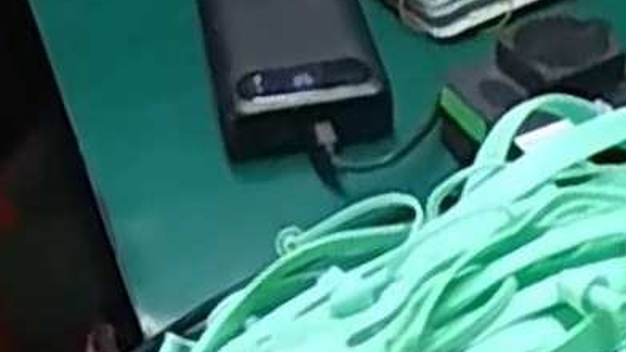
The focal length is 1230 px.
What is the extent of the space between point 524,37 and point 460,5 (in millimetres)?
85

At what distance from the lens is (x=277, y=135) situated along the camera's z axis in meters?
0.508

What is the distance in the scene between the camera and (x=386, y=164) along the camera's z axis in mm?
498

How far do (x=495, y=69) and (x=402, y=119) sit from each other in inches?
1.71

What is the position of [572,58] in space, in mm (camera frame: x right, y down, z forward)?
(102, -46, 481)

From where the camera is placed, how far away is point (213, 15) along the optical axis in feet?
1.821

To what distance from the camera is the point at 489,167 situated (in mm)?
421

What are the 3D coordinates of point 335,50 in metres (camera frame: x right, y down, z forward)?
(0.010, -0.053, 0.520)

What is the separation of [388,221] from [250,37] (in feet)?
0.420

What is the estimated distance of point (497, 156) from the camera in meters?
0.425

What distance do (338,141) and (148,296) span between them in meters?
0.101

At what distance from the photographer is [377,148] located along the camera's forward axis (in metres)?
0.500

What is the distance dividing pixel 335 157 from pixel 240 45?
0.074 meters

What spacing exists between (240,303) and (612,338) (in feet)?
0.471

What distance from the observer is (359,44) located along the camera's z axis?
53.0 cm

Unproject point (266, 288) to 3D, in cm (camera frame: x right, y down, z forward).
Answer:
(-1.6, 4.0, 43.5)

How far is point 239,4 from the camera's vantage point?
0.550m

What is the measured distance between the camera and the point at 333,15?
53.9 centimetres
